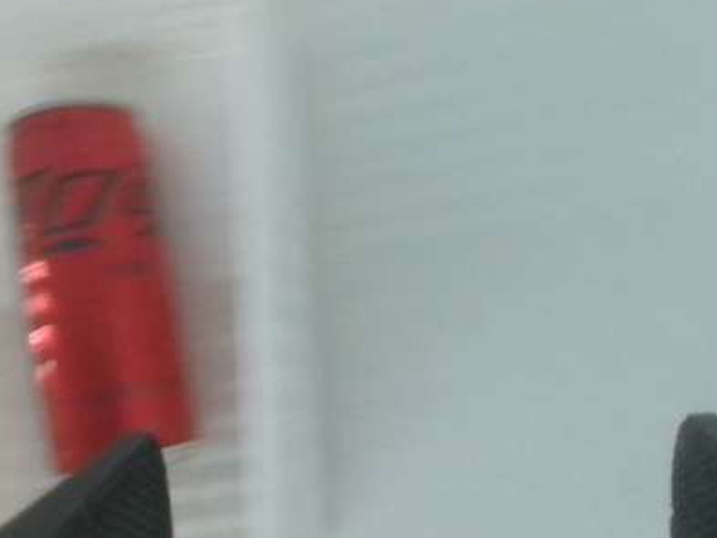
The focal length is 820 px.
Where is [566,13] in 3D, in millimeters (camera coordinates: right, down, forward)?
(96, -118, 378)

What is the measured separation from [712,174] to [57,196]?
27.4 cm

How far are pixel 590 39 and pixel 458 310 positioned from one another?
0.454ft

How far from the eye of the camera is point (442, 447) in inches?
14.30

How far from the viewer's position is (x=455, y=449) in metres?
0.362

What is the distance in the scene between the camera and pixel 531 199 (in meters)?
0.370

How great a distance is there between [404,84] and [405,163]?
38 mm

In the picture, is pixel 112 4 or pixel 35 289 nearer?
pixel 35 289

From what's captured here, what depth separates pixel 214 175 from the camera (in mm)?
383

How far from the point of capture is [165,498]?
116 millimetres

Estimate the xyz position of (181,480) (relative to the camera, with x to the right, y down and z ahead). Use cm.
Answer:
(-7.8, 9.3, 36.8)

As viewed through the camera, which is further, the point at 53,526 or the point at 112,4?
the point at 112,4

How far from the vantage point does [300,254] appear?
38.3cm

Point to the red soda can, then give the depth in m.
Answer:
(95,290), 0.317 m

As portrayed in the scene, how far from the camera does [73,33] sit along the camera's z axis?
37.7 centimetres

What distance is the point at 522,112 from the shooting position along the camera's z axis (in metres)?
0.376

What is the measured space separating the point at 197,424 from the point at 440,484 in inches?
4.33
